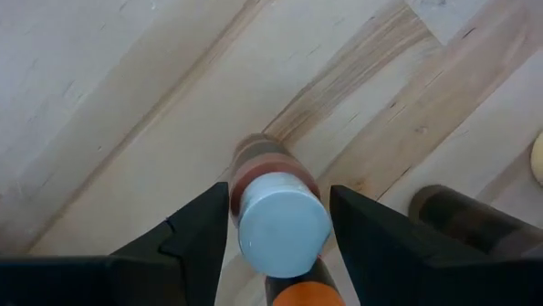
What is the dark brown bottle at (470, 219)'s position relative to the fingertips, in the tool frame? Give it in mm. Right by 97 mm / down by 29 mm / forward by 28 mm.
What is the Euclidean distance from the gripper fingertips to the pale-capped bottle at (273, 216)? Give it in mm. Roughly 28 mm.
